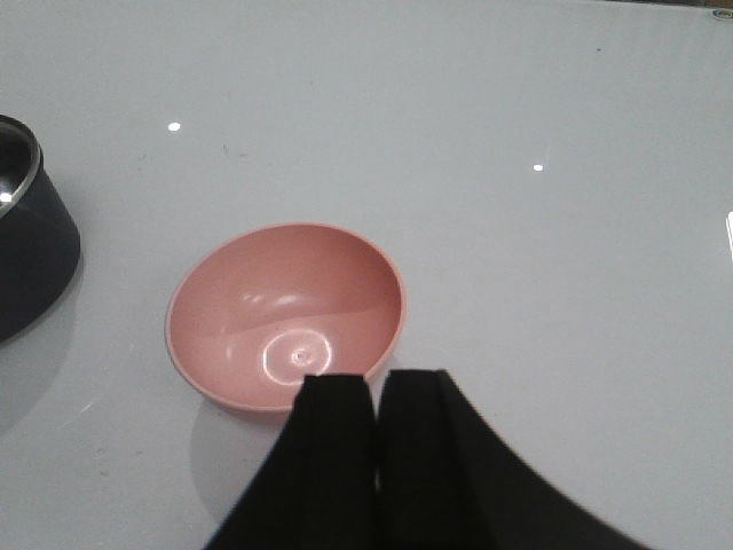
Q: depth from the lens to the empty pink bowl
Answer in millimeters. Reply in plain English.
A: In camera coordinates, the empty pink bowl has a depth of 368 millimetres.
